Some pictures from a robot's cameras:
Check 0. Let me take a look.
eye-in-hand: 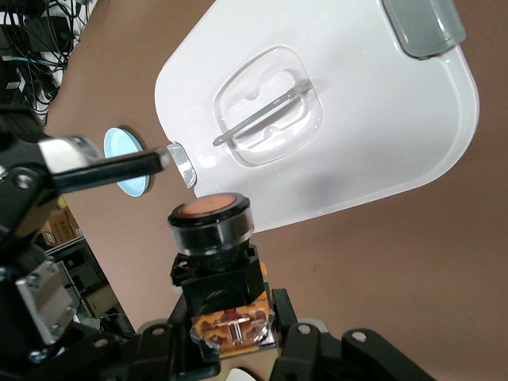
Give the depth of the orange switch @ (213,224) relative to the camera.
Its depth is about 11.6 cm.
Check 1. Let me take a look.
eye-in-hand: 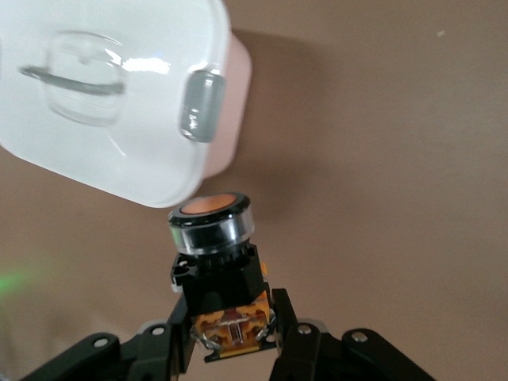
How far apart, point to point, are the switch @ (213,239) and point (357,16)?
It comes to 37.1 cm.
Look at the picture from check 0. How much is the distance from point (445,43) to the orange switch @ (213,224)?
About 19.7 cm.
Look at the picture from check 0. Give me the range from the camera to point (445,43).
Maybe 19.9 cm.
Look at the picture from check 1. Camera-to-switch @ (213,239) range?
That's 11.8 cm.
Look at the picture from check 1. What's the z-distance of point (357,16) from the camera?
About 37.1 cm from the camera.
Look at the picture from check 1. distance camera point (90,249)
That's 59.1 cm.
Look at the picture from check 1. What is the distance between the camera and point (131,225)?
Around 54.4 cm.
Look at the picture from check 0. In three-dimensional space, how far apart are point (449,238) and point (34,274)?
The distance is about 42.7 cm.
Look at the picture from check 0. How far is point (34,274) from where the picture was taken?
It's about 15.8 cm away.
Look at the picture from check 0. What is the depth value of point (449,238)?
Looks like 38.6 cm.
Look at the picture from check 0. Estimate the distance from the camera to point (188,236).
Depth: 11.8 cm.
